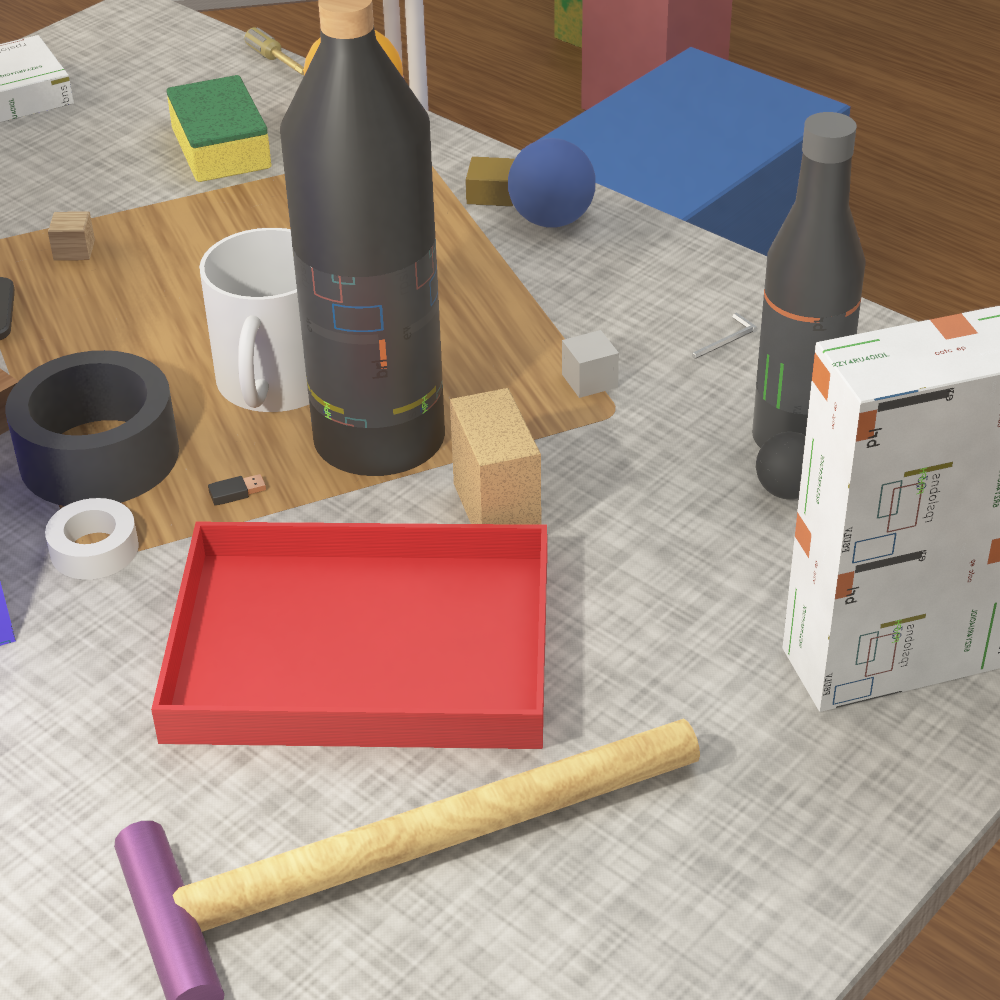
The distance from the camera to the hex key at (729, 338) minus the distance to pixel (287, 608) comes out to 0.20 m.
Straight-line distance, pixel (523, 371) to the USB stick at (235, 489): 0.23 m.
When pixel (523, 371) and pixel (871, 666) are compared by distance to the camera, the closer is pixel (871, 666).
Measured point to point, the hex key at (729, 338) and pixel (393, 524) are 0.32 m apart.
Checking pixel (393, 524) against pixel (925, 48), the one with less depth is pixel (393, 524).
